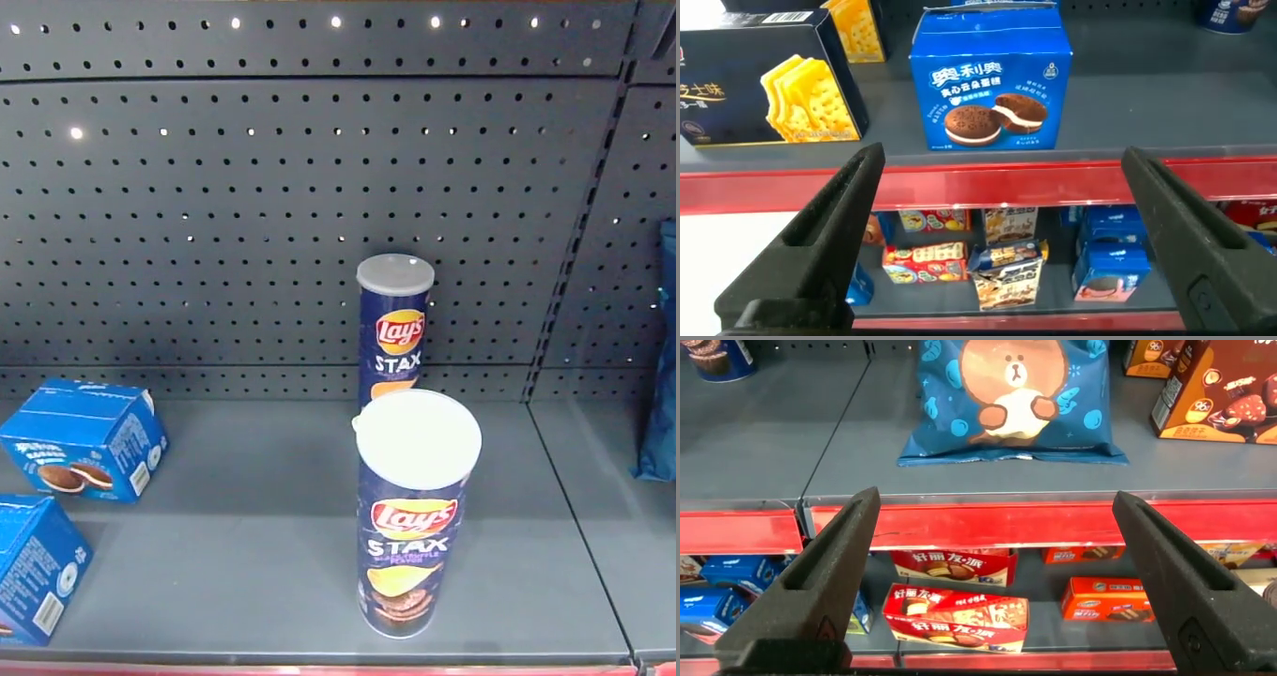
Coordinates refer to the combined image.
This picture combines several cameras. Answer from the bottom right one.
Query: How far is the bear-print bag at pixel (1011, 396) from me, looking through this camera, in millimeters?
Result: 218 millimeters.
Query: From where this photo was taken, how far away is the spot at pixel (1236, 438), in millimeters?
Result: 277 millimeters.
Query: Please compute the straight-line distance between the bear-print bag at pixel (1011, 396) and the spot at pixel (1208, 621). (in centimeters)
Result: 18.4 centimeters.
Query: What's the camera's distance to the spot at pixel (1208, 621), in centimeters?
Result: 7.0 centimeters.
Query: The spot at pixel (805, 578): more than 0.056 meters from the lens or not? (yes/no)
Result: Yes.
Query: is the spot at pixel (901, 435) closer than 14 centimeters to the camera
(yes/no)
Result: No.
